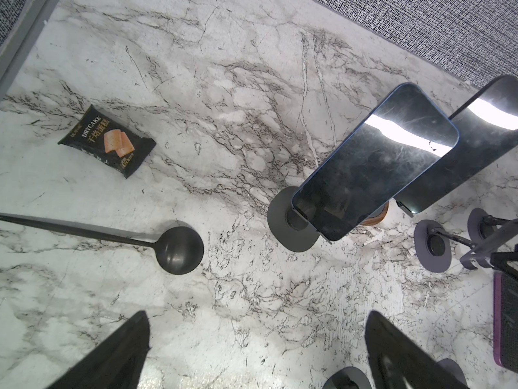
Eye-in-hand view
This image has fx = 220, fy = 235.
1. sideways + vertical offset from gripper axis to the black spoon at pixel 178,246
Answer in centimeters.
You'd move 7.9 cm to the left and 6.0 cm down.
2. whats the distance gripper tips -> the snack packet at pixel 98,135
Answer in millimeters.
240 mm.
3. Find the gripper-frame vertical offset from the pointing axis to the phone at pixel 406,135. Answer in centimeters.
The gripper's vertical error to the phone at pixel 406,135, expressed in its own frame, is 4.8 cm up.
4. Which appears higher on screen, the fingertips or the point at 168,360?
In the 2D image, the fingertips appear higher than the point at 168,360.
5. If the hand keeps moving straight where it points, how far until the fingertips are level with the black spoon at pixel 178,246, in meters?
Roughly 0.122 m ahead of the tips.
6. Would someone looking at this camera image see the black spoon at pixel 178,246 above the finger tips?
Yes.
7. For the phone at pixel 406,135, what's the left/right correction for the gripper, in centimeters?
Probably 13.1 cm to the right.
